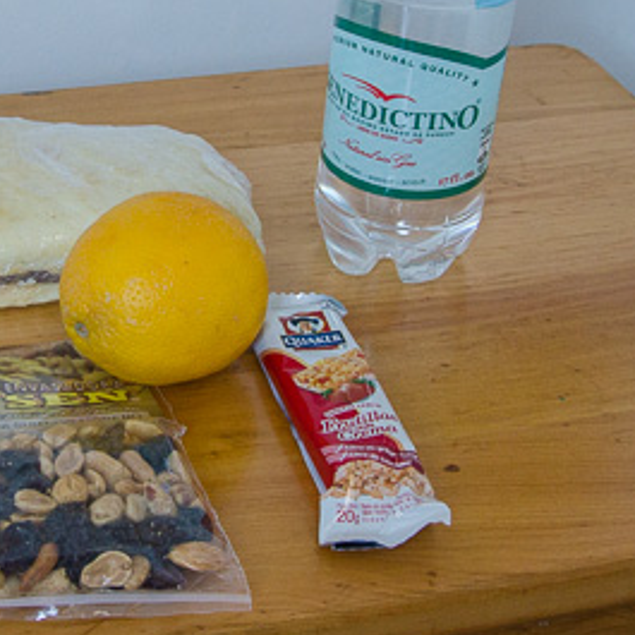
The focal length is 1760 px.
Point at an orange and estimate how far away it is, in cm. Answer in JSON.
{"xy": [164, 288], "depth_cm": 60.8}
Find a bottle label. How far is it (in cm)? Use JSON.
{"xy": [408, 113], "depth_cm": 64.8}
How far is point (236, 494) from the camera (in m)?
0.598
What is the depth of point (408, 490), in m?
0.583
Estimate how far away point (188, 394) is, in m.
0.642
